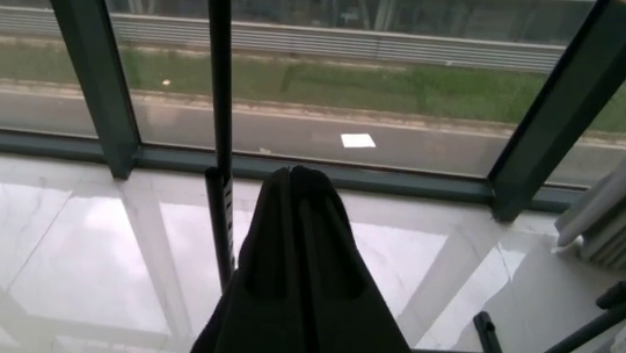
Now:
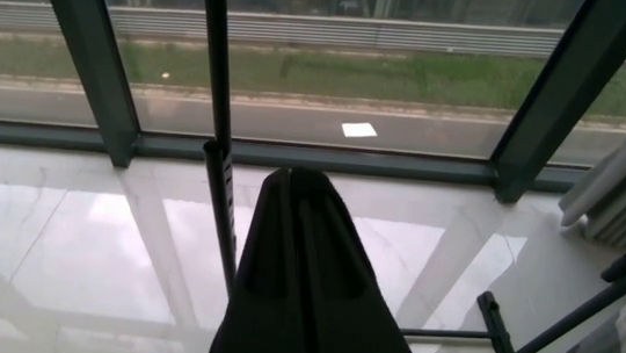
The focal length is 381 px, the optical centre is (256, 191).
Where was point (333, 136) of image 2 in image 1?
[332, 147]
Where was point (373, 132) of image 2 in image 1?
[372, 144]
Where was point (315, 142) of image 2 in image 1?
[315, 156]
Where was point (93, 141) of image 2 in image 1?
[93, 151]
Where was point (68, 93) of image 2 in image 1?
[69, 98]
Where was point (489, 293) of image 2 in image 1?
[485, 313]
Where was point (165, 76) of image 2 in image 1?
[165, 83]
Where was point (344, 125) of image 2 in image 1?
[344, 136]
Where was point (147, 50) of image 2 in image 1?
[149, 57]
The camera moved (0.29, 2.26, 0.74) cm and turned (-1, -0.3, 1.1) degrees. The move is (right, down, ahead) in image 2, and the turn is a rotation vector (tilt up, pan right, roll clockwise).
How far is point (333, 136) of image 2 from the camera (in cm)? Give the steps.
Same point in image 1: (332, 147)
Lens distortion: small
Corrected for the turn = (332, 147) rotated by (1, 0.3, -1.1) degrees = (333, 139)
Parallax in y = 139 − 136 = 3 px, too small to triangulate
Depth ≈ 152.2 cm
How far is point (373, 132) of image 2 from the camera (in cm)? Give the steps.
Same point in image 1: (372, 144)
Lens distortion: small
Corrected for the turn = (372, 144) rotated by (1, 0.3, -1.1) degrees = (373, 135)
Parallax in y = 135 − 132 = 3 px, too small to triangulate
Depth ≈ 148.2 cm
